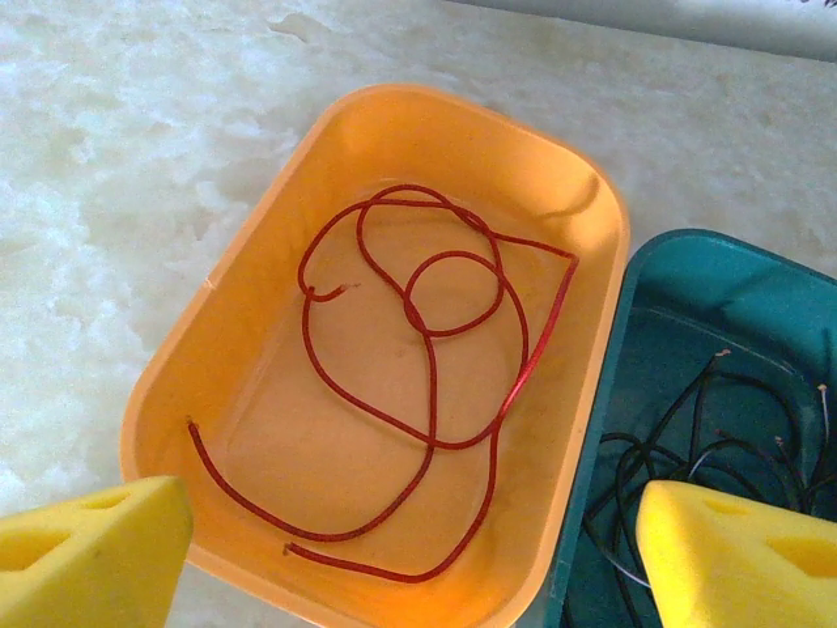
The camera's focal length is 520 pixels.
> Along the gripper's pointing direction, would the teal tray @ 693,301 lie beyond a 4 inches advance?
(A) Yes (B) No
(A) Yes
> How much approach distance remains between the fingertips and the orange tray @ 249,301?
(A) 5.8 inches (B) 22.6 inches (C) 11.5 inches
(A) 5.8 inches
> By how much, and which way, is the orange tray @ 249,301 off to the side of the gripper?
(A) right by 3.0 inches (B) left by 3.0 inches
(B) left by 3.0 inches
> To grab the teal tray @ 693,301, do I steer left or right?
(A) right (B) left
(A) right
